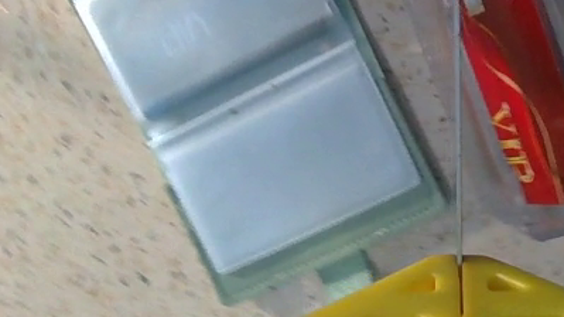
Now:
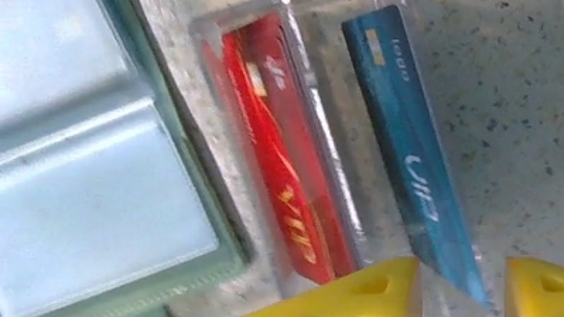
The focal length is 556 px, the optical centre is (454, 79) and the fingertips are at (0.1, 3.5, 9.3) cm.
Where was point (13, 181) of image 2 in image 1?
[225, 131]
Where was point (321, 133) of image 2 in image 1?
[556, 31]
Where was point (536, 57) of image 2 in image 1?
out of view
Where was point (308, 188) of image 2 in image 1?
[534, 97]
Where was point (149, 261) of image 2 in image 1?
[350, 205]
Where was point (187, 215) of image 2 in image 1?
[386, 155]
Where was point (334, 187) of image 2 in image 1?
out of view
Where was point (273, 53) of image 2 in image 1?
out of view
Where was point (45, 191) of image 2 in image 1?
[254, 140]
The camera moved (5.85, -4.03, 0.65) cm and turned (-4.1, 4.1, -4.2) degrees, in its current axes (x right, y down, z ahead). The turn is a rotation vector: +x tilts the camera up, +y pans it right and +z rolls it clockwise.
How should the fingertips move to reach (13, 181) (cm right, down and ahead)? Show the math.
Match in image 1: (225, 131)
Lens distortion: small
With the camera's turn undone = (225, 131) rotated by (4.1, -4.1, 4.2) degrees = (176, 73)
Parallax in x = 176 − 13 = 163 px
Pixels from centre = 176 − 454 = -278 px
Depth = (focal length × move right − pixels from centre × move ahead) ÷ parallax = (556 × 5.85 − (-278) × 0.65) ÷ 163 = (3252.6 − (-180.7)) ÷ 163 = 3433.3 ÷ 163 = 21.1 cm
Right of the camera ≈ -17.0 cm
Down from the camera ≈ 3.9 cm
Offset = (right, down, depth) − fingertips = (-17.0, 3.9, 21.1) − (0.1, 3.5, 9.3) = (-17.1, 0.4, 11.8) cm
Between the fingers? no
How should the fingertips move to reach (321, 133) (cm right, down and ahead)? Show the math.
Match in image 1: (556, 31)
Lens distortion: small
With the camera's turn undone = (556, 31) rotated by (4.1, -4.1, 4.2) degrees = (521, -2)
Parallax in x = 521 − 321 = 200 px
Pixels from centre = 521 − 454 = 67 px
Depth = (focal length × move right − pixels from centre × move ahead) ÷ parallax = (556 × 5.85 − 67 × 0.65) ÷ 200 = (3252.6 − 43.55) ÷ 200 = 3209.05 ÷ 200 = 16.0 cm
Right of the camera = (x − centre x) × depth ÷ focal length = (321 − 454) × 16.0 ÷ 556 = -3.8 cm
Down from the camera = (y − centre y) × depth ÷ focal length = (133 − 79) × 16.0 ÷ 556 = 1.6 cm
Offset = (right, down, depth) − fingertips = (-3.8, 1.6, 16.0) − (0.1, 3.5, 9.3) = (-3.9, -1.9, 6.7) cm
Between the fingers? no
